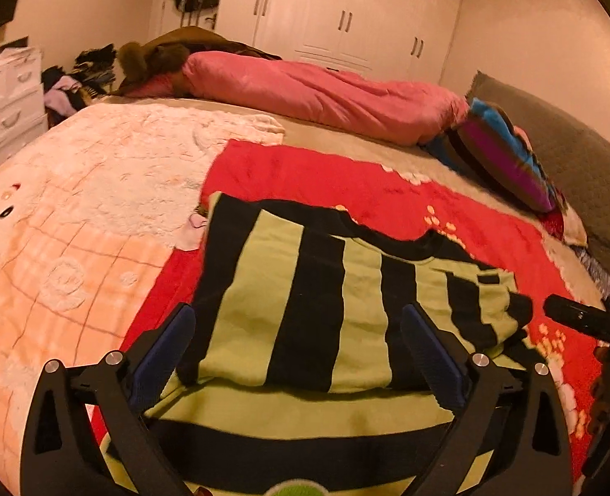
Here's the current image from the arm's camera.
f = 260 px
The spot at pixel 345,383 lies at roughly 15.3 cm from the camera.
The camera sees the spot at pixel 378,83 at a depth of 69.1 cm.
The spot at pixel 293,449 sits 11.8 cm from the camera.
